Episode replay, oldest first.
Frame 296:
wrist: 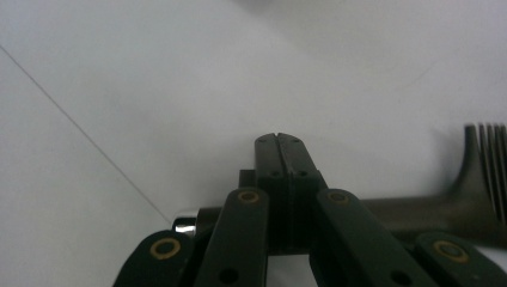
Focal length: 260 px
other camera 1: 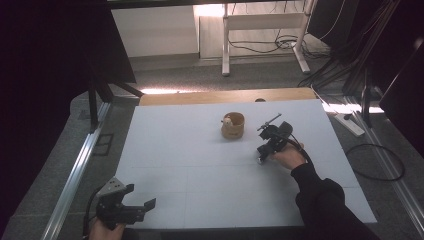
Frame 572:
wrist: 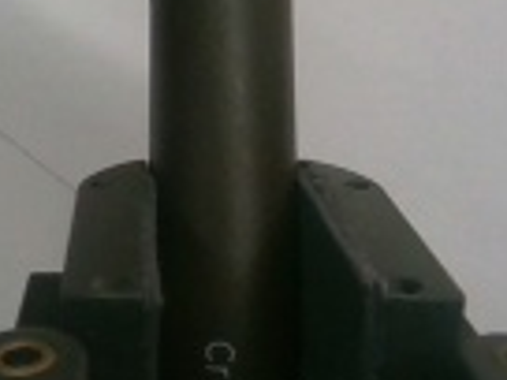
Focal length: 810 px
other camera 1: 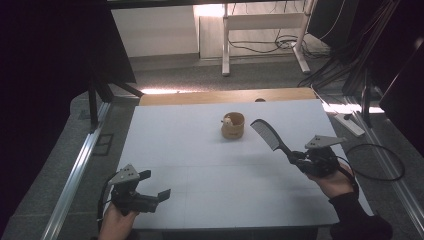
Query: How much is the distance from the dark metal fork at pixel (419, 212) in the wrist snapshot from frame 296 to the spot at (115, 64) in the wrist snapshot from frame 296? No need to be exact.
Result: approximately 14 cm
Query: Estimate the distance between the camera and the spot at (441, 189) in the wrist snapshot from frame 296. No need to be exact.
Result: approximately 10 cm
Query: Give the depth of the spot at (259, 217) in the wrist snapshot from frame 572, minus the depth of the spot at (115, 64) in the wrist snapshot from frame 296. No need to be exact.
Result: -4 cm
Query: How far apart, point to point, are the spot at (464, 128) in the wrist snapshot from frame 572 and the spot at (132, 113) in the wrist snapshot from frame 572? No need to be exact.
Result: approximately 10 cm
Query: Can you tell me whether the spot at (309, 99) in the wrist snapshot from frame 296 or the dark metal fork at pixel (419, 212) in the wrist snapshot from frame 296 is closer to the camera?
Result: the dark metal fork at pixel (419, 212) in the wrist snapshot from frame 296
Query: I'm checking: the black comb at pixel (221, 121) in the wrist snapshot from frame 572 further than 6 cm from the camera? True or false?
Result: true
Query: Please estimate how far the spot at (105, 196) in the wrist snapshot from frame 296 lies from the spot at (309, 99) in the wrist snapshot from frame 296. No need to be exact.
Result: approximately 10 cm
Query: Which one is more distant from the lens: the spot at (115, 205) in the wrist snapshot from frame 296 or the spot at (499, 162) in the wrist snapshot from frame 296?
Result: the spot at (115, 205) in the wrist snapshot from frame 296
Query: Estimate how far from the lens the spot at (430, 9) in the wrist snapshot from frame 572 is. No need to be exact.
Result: approximately 27 cm
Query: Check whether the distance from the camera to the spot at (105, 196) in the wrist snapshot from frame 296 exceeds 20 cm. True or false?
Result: false
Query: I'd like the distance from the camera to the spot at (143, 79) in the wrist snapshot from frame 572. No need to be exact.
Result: approximately 24 cm
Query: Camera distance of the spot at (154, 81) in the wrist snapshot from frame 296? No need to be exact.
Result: approximately 12 cm
